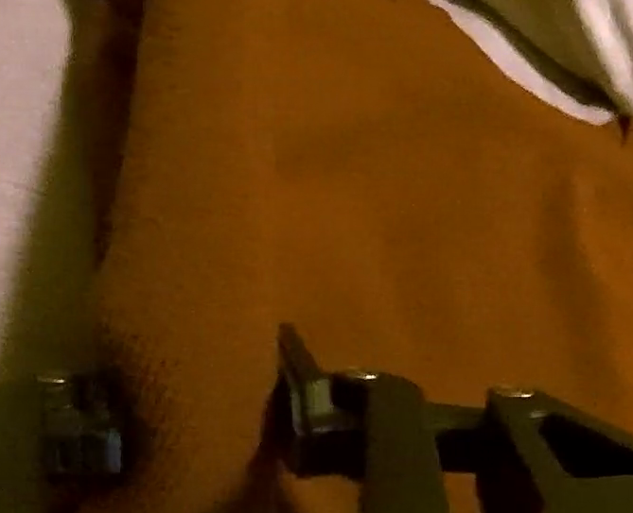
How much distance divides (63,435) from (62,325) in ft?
0.235

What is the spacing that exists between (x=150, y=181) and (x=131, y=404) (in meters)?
0.045

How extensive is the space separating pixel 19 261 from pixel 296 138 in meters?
0.084

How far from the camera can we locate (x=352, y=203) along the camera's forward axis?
200 mm

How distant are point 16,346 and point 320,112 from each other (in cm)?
11.1

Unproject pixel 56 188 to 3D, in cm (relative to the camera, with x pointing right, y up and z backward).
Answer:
(-6.6, 1.7, -17.0)

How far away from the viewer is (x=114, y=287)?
0.121 meters

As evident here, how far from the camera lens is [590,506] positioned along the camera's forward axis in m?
0.071

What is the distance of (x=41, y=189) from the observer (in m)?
0.167

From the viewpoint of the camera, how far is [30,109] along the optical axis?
0.174 meters

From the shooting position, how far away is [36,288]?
157 millimetres

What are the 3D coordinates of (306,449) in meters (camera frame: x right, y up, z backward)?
(-0.001, -0.030, -0.106)

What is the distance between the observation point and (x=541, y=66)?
37.5 cm

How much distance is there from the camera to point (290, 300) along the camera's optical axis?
17.1 cm

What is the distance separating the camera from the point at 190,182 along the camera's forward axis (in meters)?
0.134

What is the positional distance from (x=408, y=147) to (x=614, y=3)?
226 millimetres

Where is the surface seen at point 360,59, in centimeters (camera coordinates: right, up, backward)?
(1.6, 6.4, -22.8)
